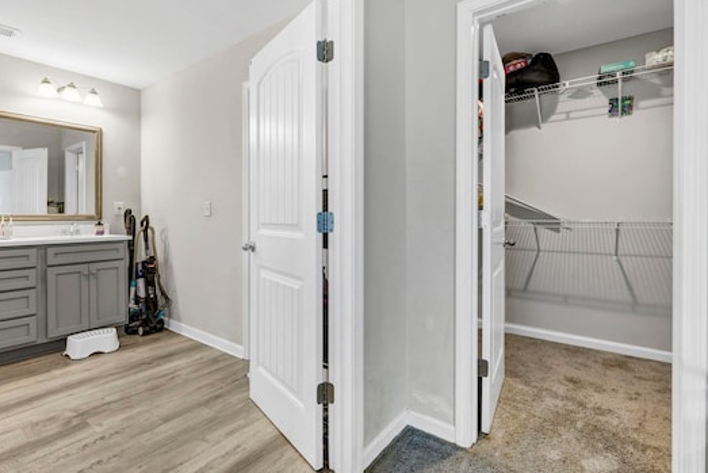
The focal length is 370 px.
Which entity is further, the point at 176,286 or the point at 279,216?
the point at 176,286

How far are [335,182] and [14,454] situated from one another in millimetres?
1930

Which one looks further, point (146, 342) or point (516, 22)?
point (146, 342)

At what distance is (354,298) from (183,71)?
2.86 metres

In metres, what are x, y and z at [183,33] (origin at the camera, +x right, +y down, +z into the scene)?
(-1.26, -1.49, 2.60)

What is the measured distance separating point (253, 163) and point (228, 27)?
48.9 inches

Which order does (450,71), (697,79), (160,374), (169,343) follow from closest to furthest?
1. (697,79)
2. (450,71)
3. (160,374)
4. (169,343)

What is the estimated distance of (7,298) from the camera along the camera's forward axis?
8.48 ft

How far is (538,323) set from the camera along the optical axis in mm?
3340

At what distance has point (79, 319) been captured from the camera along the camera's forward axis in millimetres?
2949

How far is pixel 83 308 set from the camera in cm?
297

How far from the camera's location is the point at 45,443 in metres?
1.76

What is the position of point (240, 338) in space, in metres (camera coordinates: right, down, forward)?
(-0.88, 0.78, 2.85)

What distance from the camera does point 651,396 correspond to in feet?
7.61

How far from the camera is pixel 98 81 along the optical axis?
3346 millimetres

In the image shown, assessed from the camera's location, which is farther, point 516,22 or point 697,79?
point 516,22

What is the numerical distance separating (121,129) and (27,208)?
107 centimetres

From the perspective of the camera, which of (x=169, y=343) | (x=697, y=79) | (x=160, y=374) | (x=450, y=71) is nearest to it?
(x=697, y=79)

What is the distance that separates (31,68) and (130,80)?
741 mm

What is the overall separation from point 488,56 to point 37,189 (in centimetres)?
364

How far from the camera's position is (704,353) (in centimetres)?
125

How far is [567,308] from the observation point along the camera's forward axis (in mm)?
3185

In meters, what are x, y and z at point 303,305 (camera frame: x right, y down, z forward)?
(-0.22, 0.30, 1.63)
